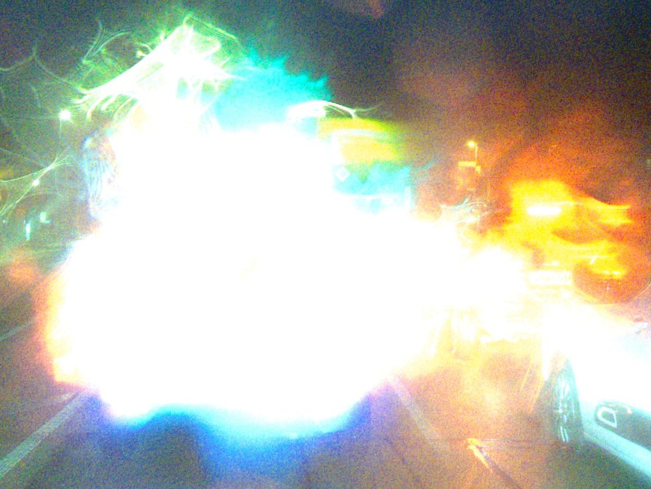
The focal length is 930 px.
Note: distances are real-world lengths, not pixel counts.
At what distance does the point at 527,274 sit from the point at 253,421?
514cm

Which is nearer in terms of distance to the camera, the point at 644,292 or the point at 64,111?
the point at 644,292

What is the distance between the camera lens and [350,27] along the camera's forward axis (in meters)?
49.0

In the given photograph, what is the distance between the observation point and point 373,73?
49.5 meters

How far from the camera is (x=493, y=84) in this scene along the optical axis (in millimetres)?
48092

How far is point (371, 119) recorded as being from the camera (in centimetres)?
4991

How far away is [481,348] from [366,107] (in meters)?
40.6

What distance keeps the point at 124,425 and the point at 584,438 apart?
2932 millimetres

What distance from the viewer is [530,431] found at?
7.17m

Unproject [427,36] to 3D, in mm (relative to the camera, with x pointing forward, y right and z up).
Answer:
(48811, 5317, 10363)

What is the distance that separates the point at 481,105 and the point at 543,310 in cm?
3891

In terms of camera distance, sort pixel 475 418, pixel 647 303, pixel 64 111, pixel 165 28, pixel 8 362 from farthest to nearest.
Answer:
pixel 165 28 → pixel 64 111 → pixel 8 362 → pixel 475 418 → pixel 647 303

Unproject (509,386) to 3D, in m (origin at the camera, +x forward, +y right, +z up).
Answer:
(9.20, 1.79, -1.32)

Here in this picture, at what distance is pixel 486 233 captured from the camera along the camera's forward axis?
997 centimetres

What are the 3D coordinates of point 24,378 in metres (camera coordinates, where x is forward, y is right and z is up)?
(9.00, -2.92, -1.24)

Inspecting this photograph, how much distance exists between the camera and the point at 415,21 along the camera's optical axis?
4890cm

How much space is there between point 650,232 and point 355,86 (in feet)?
149

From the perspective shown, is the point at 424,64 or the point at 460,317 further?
the point at 424,64

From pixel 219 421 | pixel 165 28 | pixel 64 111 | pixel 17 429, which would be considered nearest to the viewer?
pixel 219 421

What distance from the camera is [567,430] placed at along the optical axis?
6269 millimetres

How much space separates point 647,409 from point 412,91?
149 feet

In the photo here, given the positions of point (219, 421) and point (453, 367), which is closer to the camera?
point (219, 421)

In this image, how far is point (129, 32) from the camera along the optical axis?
23.0 meters
